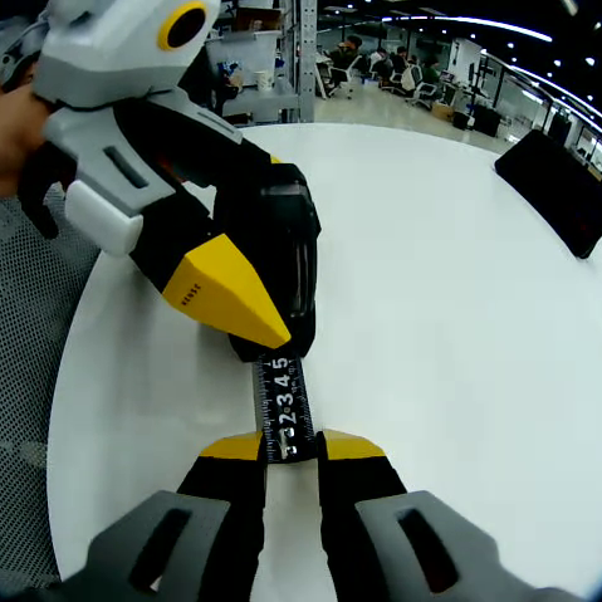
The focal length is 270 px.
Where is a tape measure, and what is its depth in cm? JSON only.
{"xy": [280, 394], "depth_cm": 12.1}
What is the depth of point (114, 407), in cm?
13.2
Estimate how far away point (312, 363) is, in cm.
14.8
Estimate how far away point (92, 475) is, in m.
0.10
